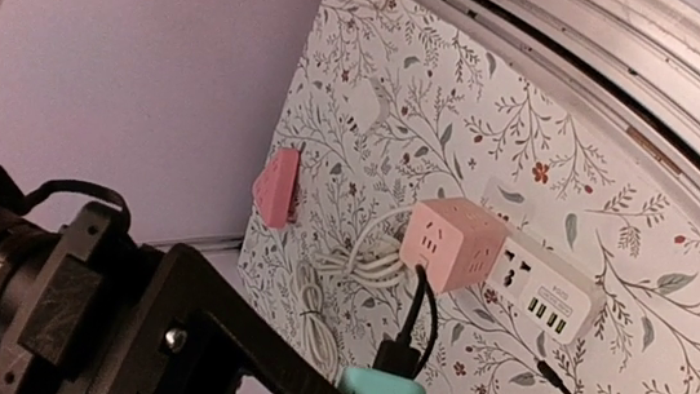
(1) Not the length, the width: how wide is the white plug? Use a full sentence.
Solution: The physical width of the white plug comes out to 5.8 centimetres.
